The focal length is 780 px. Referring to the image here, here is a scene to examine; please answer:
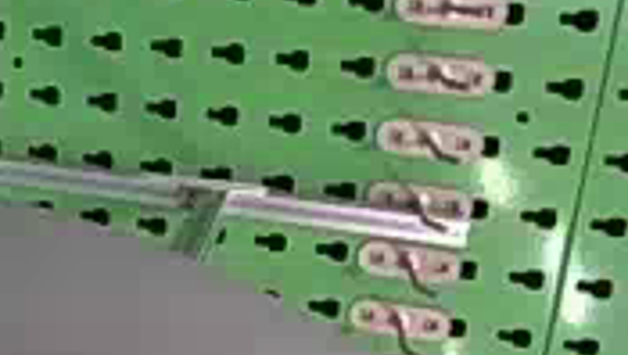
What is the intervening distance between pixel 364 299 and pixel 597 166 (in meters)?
0.20

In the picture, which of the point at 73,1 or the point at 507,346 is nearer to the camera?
the point at 73,1

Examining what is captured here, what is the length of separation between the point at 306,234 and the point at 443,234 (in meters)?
0.10

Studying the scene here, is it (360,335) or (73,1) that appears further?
(360,335)

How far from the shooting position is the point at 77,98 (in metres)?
0.61

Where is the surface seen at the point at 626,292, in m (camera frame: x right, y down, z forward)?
(0.228, 0.086, 0.644)

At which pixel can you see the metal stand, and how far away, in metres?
[288, 213], 0.624 metres

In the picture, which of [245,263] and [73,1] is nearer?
[73,1]

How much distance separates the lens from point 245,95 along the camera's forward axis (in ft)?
2.01

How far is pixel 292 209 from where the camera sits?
2.046 feet

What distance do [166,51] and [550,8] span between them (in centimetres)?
28.7

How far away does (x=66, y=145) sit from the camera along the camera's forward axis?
0.62 metres

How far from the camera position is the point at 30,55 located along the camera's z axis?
60.6cm

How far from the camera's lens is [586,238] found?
636mm

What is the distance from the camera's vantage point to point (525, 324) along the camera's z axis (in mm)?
649

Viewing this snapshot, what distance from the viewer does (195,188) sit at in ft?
2.04

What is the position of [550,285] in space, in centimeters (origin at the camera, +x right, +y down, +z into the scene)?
(17.5, 8.2, 64.3)

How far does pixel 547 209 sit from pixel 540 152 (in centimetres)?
4.6
